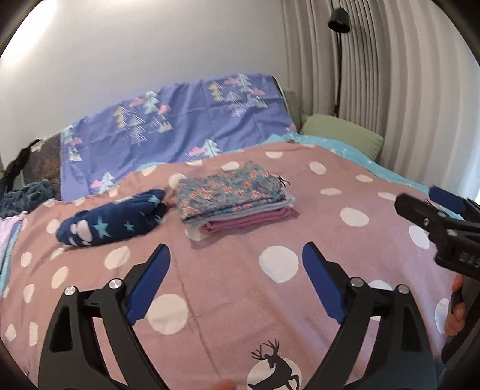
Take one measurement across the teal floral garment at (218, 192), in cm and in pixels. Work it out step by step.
Real size ≈ 22.6 cm
Edges: (177, 202), (277, 178)
Size in pixels = sqrt((277 - 177)^2 + (202 - 178)^2) = 103 px
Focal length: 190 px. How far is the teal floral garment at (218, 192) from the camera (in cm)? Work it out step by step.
Distance from the camera = focal length * real size / size in pixels = 190 * 22.6 / 103 = 41.7 cm
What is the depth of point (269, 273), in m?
0.27
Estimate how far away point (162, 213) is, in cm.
49.5
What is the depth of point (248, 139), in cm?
100.7
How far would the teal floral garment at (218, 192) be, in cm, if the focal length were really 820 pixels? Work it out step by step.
Distance from the camera = focal length * real size / size in pixels = 820 * 22.6 / 103 = 179.9 cm
